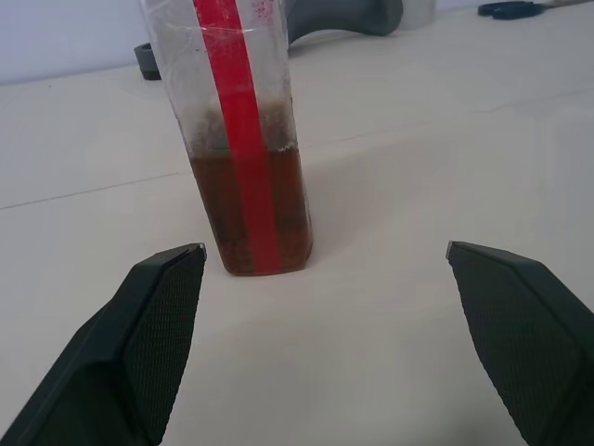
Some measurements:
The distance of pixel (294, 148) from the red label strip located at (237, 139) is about 1 inch.
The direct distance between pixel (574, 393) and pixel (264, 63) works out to 5 inches.
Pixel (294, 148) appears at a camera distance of 6 inches.
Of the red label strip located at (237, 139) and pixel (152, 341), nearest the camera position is pixel (152, 341).
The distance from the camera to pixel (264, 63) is 5 inches.
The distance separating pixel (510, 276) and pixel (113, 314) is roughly 3 inches.
